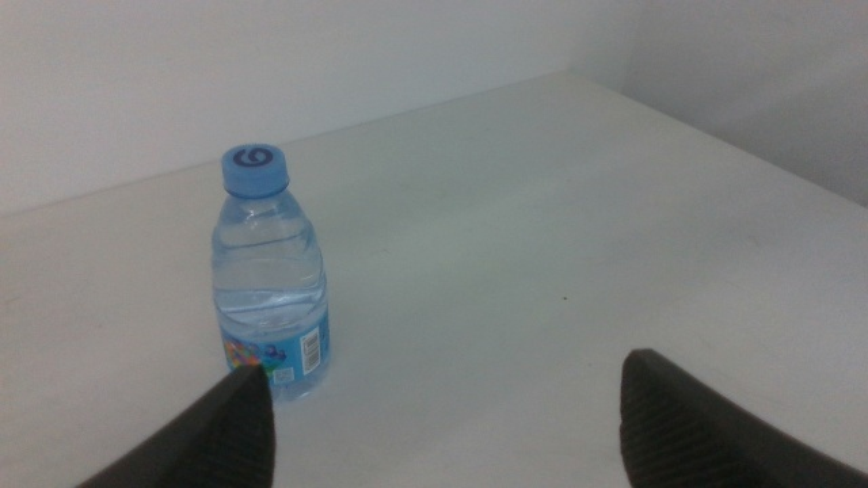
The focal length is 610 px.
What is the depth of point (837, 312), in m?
0.489
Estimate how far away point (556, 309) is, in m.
0.476
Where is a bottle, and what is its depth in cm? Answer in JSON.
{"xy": [266, 256], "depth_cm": 32.4}
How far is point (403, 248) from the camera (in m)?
0.530
